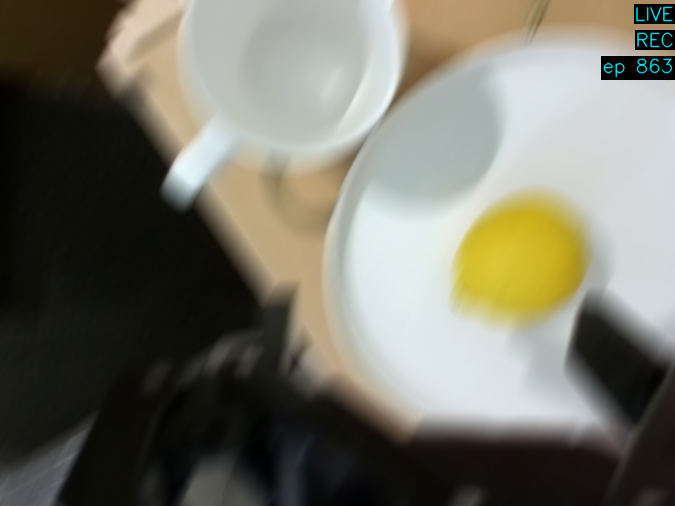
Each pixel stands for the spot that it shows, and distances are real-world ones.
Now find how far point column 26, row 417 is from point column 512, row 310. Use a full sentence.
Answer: Measured point to point, point column 512, row 310 and point column 26, row 417 are 124 centimeters apart.
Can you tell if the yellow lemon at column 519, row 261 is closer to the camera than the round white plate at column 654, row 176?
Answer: Yes.
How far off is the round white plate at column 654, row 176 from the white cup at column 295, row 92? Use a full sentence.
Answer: The vector from the white cup at column 295, row 92 to the round white plate at column 654, row 176 has a length of 23 centimeters.
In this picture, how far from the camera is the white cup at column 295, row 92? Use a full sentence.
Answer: In this image, the depth of the white cup at column 295, row 92 is roughly 30 centimeters.
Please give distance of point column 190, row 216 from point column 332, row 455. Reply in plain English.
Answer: Straight-line distance, point column 190, row 216 to point column 332, row 455: 103 centimeters.
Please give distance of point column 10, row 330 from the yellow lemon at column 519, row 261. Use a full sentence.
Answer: The direct distance between point column 10, row 330 and the yellow lemon at column 519, row 261 works out to 116 centimeters.
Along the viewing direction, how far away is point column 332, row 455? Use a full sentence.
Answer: The distance between the lens and point column 332, row 455 is 8 centimeters.
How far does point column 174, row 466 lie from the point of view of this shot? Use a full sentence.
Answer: The distance from the camera to point column 174, row 466 is 11 centimeters.
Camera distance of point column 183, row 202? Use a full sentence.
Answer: From the look of it, point column 183, row 202 is 106 centimeters from the camera.
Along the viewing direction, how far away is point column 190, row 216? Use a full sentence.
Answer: The z-distance from the camera to point column 190, row 216 is 106 centimeters.
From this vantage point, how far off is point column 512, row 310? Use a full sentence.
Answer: Looking through the camera, point column 512, row 310 is about 29 centimeters away.
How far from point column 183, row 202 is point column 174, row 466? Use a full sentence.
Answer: A string stretched from point column 174, row 466 to point column 183, row 202 would measure 100 centimeters.
